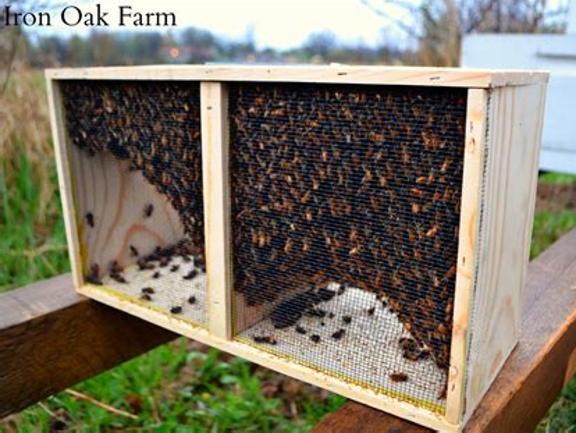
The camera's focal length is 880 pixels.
Tell me if the wooden bee package box seen at (312, 216) is farther away than the surface at (124, 326). Yes or no? no
What's the z-distance of the box top rail seen at (313, 77) from the camera, in inches? 26.0
how far is it the wooden box frame seen at (480, 216) to the surface at (402, 178)
[inches] 2.9
Compute the depth of the wooden box frame seen at (480, 216) in camera coordinates. [inches] 24.6
What depth does the camera see the wooden side panel seen at (504, 230) at, in inches? 26.6
